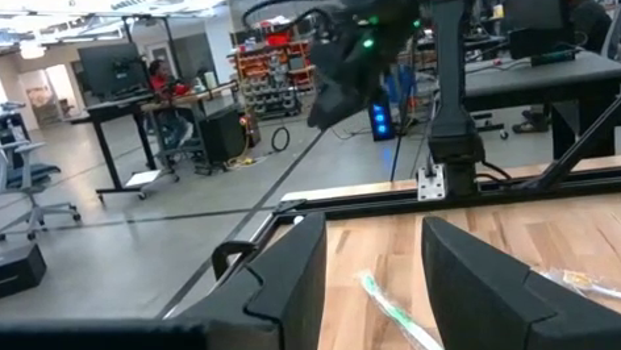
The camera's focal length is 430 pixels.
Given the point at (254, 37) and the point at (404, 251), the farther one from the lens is the point at (254, 37).
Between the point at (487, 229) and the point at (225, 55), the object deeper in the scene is the point at (225, 55).
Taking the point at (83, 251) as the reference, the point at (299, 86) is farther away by 1.84 meters.
